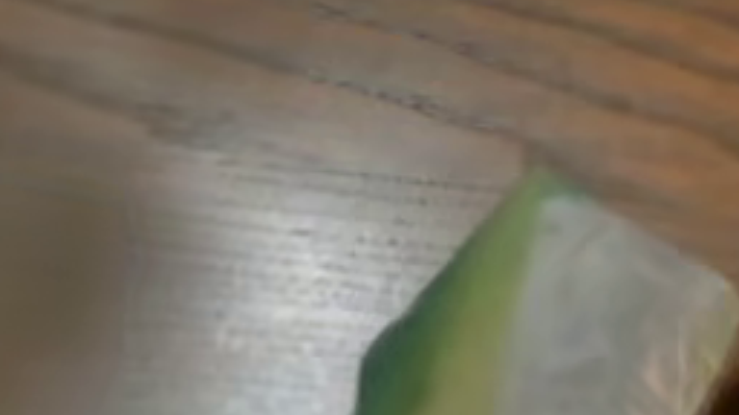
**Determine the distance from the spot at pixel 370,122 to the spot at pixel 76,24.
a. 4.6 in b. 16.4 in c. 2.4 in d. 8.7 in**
c

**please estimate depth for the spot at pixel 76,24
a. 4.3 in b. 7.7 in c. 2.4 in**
b

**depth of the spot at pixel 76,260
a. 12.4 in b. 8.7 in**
b

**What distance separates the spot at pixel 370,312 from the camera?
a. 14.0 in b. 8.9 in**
b

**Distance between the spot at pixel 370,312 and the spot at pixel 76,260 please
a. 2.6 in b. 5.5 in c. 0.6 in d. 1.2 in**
a

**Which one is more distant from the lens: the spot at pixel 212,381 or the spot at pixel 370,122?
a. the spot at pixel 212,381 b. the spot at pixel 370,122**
a

